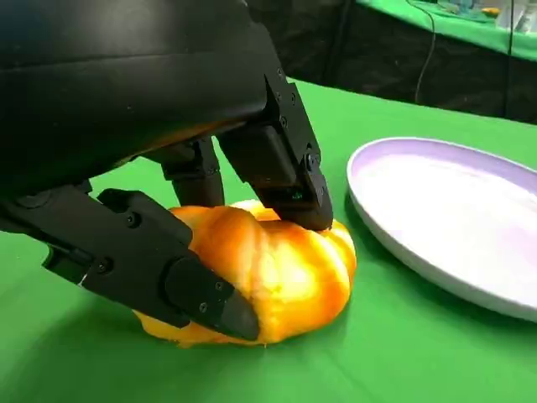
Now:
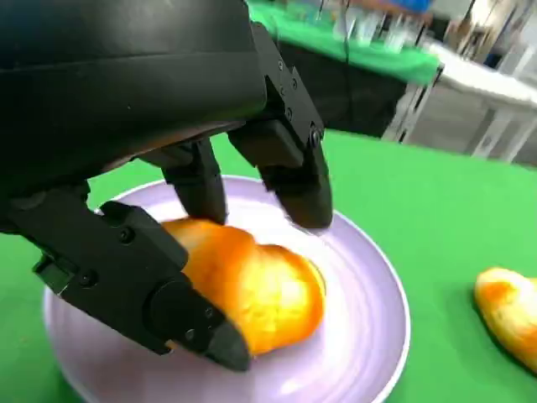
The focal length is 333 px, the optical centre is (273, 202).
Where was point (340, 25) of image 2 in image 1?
[506, 17]
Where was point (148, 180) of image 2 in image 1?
[362, 142]
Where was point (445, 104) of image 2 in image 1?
out of view
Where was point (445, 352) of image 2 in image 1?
out of view
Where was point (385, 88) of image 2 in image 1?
out of view
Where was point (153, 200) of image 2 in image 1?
[384, 152]
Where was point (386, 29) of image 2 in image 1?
out of view
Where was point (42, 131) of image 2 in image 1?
on the gripper
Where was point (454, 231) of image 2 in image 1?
out of view
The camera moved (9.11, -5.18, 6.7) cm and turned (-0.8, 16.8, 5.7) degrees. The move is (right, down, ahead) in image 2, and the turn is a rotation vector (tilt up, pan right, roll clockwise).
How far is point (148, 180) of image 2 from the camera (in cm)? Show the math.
In image 1: (362, 142)
Lens distortion: small
Without the rotation = (362, 142) rotated by (0.8, -16.8, -5.7) degrees = (256, 136)
Parallax in x = 256 − 148 = 108 px
Pixels from centre = 256 − 273 = -17 px
Depth = (focal length × move right − pixels from centre × move ahead) ÷ parallax = (333 × 9.11 − (-17) × 6.7) ÷ 108 = (3033.63 − (-113.9)) ÷ 108 = 3147.53 ÷ 108 = 29.1 cm
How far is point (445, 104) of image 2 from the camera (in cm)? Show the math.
In image 1: out of view, so can't triangulate
Depth by eye ≈ 429.4 cm
